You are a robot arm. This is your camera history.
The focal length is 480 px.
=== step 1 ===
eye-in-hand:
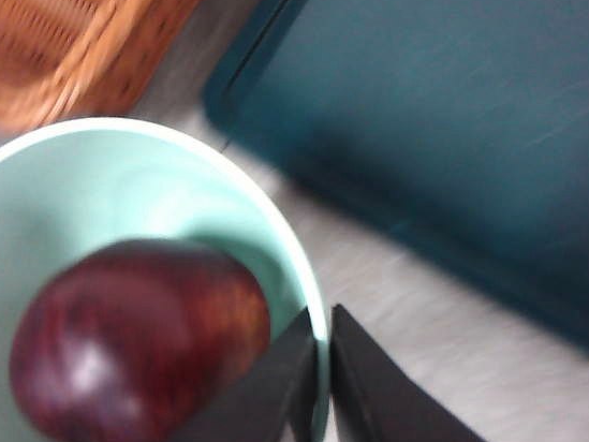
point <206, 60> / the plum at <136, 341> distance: 195 mm
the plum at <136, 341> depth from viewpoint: 114 mm
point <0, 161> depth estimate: 132 mm
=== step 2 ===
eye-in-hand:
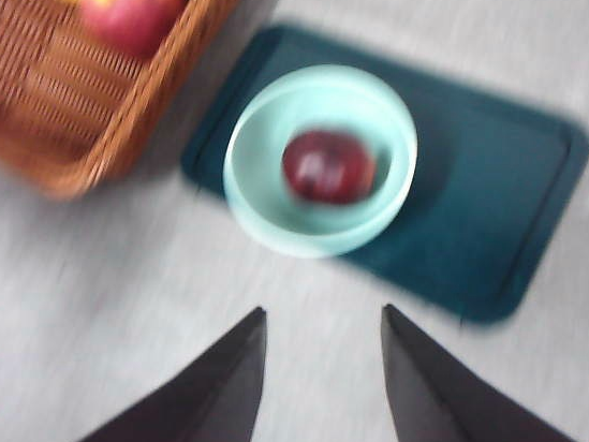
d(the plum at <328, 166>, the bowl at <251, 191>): 59 mm
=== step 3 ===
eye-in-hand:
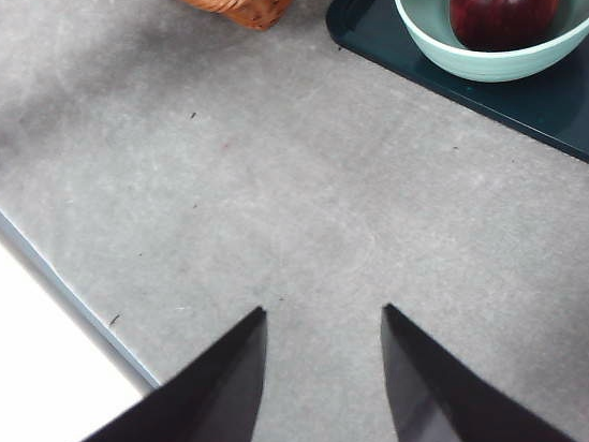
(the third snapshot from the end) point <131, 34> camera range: 241 mm
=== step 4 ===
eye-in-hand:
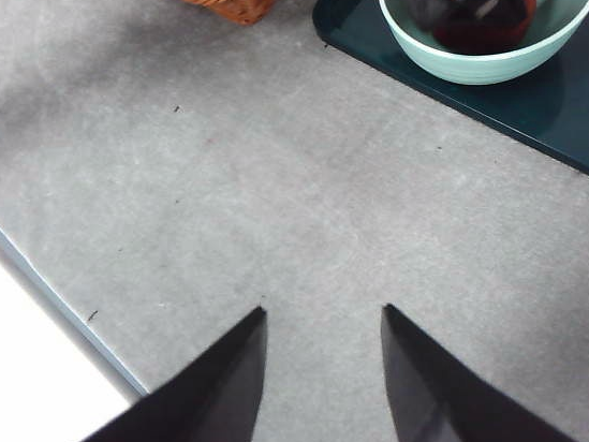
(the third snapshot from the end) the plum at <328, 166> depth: 293 mm
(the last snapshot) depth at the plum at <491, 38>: 277 mm
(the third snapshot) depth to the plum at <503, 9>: 261 mm
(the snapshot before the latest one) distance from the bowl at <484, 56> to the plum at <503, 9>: 34 mm
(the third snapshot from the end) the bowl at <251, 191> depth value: 323 mm
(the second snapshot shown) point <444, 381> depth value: 83 mm
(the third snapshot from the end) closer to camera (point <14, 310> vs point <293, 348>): point <293, 348>
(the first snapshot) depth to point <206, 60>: 270 mm
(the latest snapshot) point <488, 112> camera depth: 293 mm
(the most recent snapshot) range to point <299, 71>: 350 mm
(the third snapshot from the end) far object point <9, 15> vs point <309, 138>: point <9, 15>
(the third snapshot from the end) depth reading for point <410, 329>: 105 mm
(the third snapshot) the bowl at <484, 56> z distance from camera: 252 mm
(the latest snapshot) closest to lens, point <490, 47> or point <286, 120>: point <490, 47>
